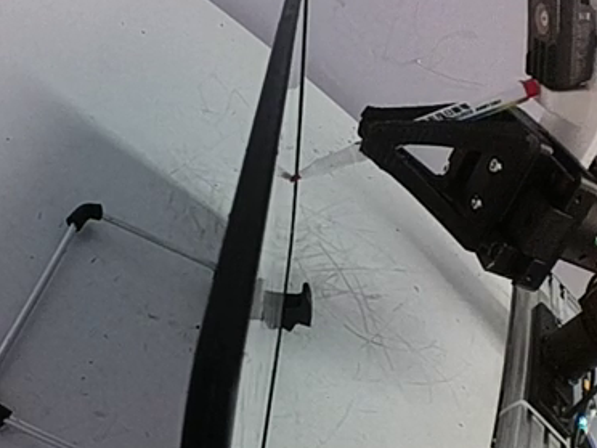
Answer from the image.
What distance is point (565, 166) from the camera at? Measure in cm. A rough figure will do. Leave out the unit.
23
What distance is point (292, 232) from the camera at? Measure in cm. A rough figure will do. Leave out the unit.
45
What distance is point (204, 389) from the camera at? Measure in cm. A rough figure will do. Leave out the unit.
6
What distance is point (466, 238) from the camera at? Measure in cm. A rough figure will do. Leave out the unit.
26
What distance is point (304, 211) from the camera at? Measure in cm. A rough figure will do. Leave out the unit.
49
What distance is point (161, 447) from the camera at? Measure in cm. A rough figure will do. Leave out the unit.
26
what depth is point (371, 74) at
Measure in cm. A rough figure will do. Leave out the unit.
71
